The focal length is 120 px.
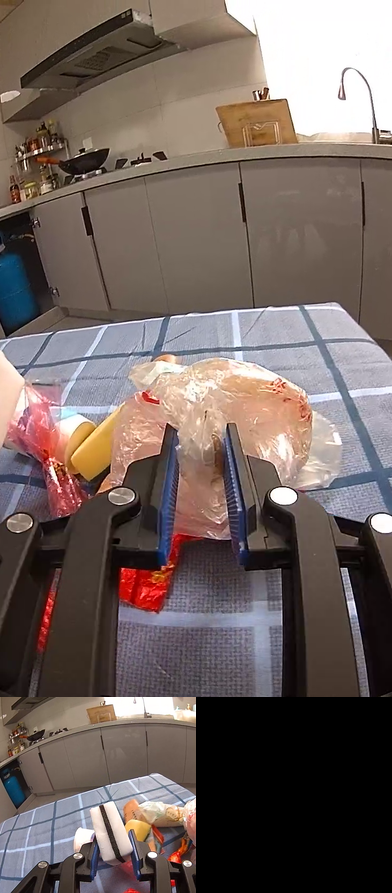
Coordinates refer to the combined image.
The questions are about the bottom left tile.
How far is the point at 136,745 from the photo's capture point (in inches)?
40.66

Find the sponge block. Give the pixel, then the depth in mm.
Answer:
(110,834), 97 mm

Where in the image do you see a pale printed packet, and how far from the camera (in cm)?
(155, 812), 20.5 cm

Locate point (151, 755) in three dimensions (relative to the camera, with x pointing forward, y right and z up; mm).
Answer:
(1044, 510, 404)

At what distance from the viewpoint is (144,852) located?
0.249 feet

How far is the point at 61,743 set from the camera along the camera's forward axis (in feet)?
3.937

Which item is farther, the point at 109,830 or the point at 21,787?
the point at 21,787

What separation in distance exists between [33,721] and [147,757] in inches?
79.22

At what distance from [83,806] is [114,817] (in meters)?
0.296

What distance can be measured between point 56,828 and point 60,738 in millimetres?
1137

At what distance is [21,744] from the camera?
1776 mm

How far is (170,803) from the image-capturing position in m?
0.317

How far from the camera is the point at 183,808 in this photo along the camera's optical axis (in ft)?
0.693

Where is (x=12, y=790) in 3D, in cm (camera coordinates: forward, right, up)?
(142.1, -126.7, 9.4)

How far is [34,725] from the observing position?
1.656 metres

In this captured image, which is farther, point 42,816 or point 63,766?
point 63,766

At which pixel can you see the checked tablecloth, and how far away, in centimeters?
[34, 831], 34.9 centimeters

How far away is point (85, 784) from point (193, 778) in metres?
1.282

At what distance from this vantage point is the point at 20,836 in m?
0.340

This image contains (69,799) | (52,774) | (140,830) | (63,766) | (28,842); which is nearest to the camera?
(140,830)
